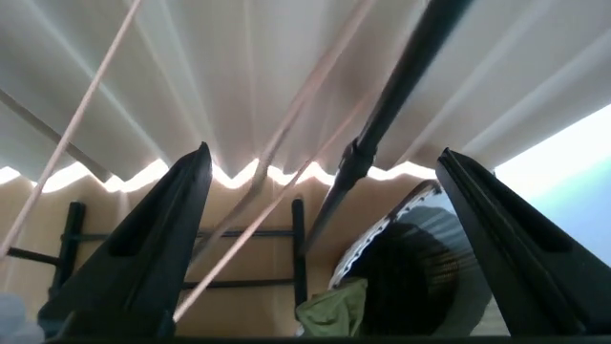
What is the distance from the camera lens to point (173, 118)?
30.75 inches

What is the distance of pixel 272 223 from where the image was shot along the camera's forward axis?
1.04 metres

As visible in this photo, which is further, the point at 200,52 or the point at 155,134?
the point at 155,134

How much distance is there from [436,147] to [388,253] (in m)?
0.36

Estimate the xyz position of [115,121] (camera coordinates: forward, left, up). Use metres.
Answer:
(0.752, 0.461, 0.124)

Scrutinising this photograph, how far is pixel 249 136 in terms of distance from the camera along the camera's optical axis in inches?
36.47

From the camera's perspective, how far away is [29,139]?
29.72 inches

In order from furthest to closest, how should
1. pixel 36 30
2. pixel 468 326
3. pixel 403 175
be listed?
pixel 403 175 > pixel 468 326 > pixel 36 30

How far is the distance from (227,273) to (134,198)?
0.39m

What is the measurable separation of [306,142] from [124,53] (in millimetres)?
550

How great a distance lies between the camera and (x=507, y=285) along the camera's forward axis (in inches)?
5.11

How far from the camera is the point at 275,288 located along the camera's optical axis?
38.46 inches

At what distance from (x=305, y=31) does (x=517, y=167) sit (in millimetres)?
832

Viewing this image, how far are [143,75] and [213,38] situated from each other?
0.572 ft

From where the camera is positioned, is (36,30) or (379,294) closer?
(36,30)

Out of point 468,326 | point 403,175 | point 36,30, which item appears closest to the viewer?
point 36,30

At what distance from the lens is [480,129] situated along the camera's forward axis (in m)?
0.88

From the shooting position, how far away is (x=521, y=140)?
89.4cm

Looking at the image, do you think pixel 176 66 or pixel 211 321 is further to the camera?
pixel 211 321

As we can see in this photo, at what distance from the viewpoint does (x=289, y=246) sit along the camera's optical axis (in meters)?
1.02

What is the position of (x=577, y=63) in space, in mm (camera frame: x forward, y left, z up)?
(647, -569, 228)

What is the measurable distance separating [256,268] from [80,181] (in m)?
0.62

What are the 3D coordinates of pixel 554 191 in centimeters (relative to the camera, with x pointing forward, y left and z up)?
(88.2, -71.0, -5.3)
